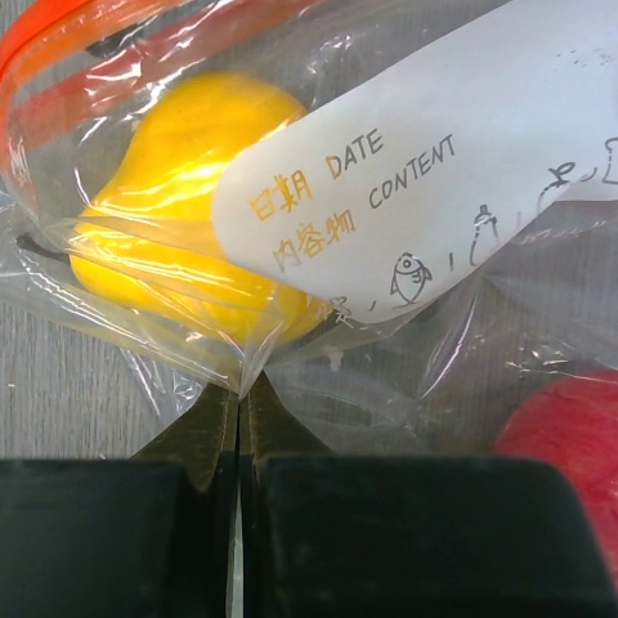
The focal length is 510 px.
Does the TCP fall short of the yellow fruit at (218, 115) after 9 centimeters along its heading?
no
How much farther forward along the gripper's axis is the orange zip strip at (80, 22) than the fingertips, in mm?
around 41 millimeters
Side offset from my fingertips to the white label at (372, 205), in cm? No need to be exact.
right: 3 centimeters
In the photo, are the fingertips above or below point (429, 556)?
above
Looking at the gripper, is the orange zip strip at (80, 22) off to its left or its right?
left
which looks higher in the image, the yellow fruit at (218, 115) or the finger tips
the yellow fruit at (218, 115)
